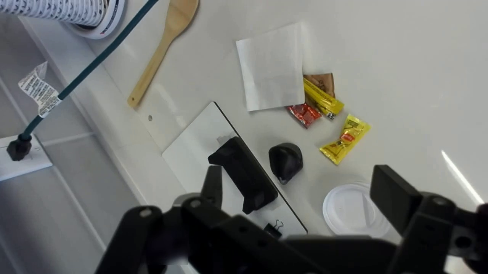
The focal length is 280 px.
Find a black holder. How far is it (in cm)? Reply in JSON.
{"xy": [246, 175], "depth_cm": 50.9}
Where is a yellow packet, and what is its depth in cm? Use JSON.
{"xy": [344, 139], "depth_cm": 42.0}
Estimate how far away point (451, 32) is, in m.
0.335
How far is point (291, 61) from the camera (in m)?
0.426
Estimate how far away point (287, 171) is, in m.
0.433
